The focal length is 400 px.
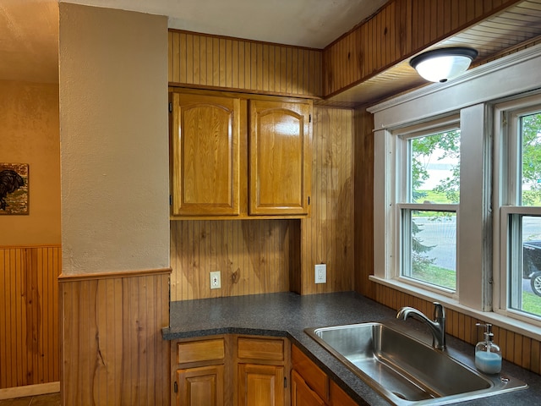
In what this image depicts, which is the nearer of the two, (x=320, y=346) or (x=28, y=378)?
(x=320, y=346)

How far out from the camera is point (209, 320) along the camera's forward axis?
2117mm

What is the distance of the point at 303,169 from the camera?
2455 millimetres

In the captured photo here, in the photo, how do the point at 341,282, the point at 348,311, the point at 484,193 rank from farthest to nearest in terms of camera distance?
the point at 341,282, the point at 348,311, the point at 484,193

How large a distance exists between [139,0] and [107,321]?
61.0 inches

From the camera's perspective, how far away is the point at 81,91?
1916 mm

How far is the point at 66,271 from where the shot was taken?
1.91 meters

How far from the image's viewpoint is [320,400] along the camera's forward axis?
169cm

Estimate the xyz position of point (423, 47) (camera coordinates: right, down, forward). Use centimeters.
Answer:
(64, -65, 167)

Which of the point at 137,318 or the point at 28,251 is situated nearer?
the point at 137,318

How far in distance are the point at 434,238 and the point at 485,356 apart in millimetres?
760

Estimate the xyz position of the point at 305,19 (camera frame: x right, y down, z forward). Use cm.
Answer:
(18, -96, 210)

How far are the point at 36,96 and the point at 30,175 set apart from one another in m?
0.64

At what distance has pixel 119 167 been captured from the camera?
77.6 inches

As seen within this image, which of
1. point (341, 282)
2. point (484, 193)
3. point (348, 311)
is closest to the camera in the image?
point (484, 193)

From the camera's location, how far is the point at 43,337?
3211 mm

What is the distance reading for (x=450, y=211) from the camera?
80.4 inches

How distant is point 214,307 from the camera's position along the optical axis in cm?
236

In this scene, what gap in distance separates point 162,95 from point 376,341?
5.53ft

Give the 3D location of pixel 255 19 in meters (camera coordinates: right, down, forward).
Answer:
(-0.08, -0.96, 2.10)

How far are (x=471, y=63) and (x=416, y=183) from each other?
0.73m

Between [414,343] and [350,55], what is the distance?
1.53 metres
